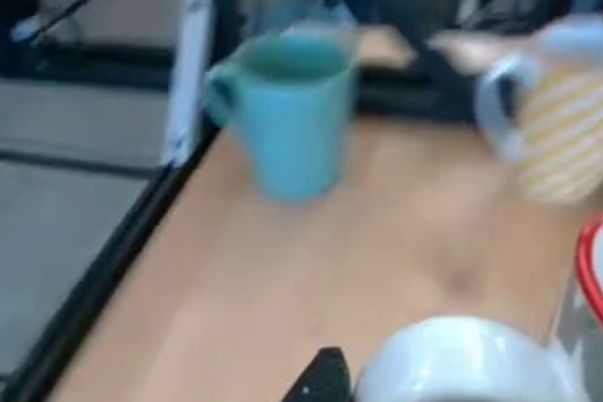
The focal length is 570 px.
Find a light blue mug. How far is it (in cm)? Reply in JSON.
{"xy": [280, 88], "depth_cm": 37.5}
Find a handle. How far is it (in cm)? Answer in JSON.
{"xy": [516, 69], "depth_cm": 40.4}
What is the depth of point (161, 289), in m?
0.38
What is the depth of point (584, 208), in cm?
41.9
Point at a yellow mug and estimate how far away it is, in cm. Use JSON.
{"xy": [586, 72], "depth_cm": 36.4}
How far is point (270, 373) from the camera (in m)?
0.33
